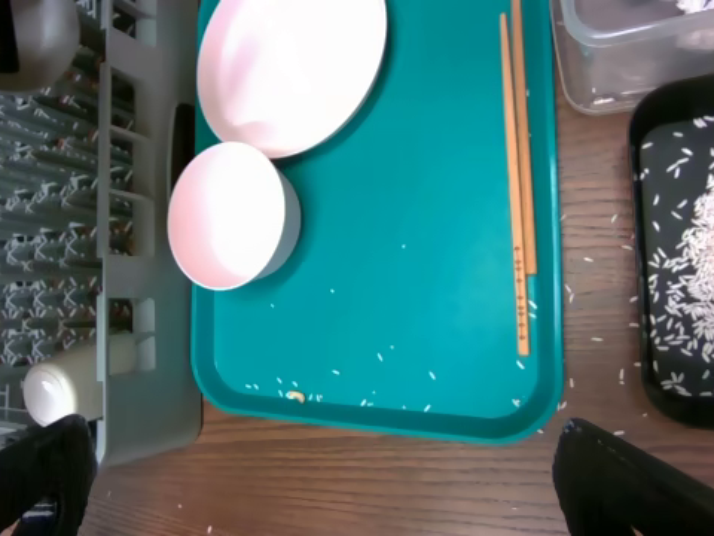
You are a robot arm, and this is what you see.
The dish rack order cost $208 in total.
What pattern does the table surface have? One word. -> Woodgrain
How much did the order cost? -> $208 in total
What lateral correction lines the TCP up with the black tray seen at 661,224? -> Right 20.6 cm.
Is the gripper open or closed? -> The gripper is open.
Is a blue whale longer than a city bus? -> Yes, an adult blue whale is usually longer than a city bus.
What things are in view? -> Trays, white dishes, chopsticks, a grey rack, a clear container, white grains
